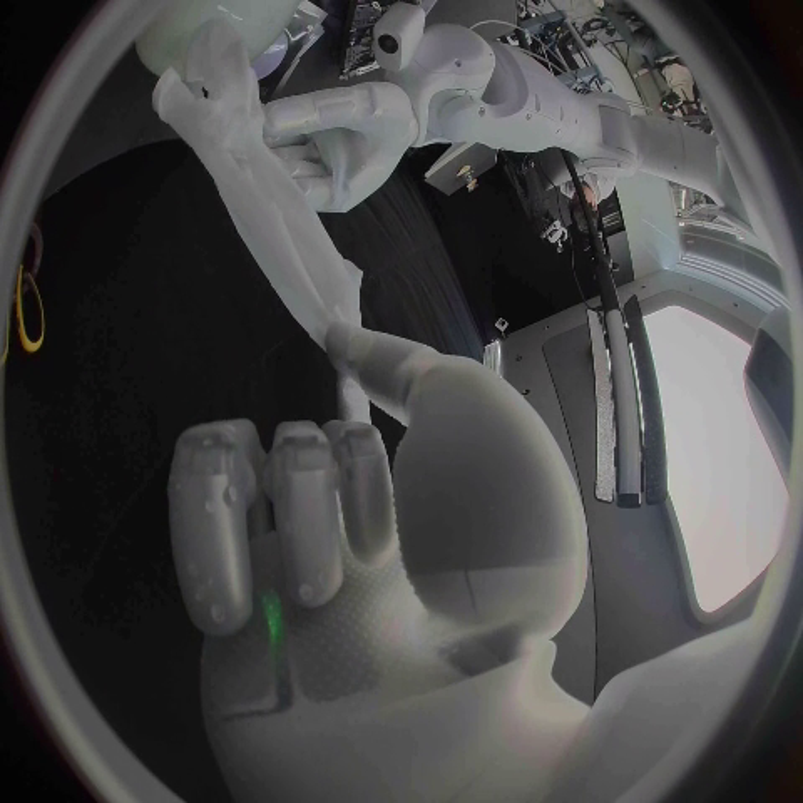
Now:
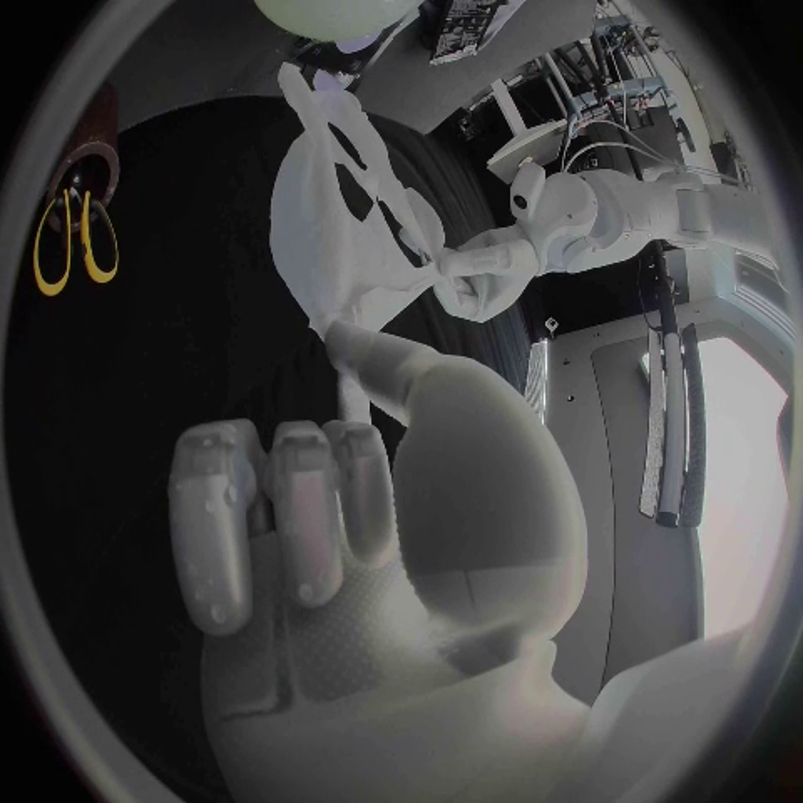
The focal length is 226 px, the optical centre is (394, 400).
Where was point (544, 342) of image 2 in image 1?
[496, 342]
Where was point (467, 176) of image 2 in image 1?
[409, 191]
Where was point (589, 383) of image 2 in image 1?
[543, 375]
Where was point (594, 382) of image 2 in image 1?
[548, 372]
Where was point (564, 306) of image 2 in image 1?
[512, 305]
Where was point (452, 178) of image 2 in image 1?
[392, 194]
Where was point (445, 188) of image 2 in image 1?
[385, 204]
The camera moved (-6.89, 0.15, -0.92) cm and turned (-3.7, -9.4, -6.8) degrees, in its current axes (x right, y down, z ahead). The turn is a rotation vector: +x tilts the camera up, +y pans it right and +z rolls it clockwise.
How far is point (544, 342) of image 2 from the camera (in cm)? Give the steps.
Match in image 1: (496, 342)
Lens distortion: too large to triangulate
Depth ≈ 255.8 cm
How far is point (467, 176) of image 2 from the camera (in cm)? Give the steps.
Match in image 1: (409, 191)
Lens distortion: too large to triangulate
Depth ≈ 165.4 cm
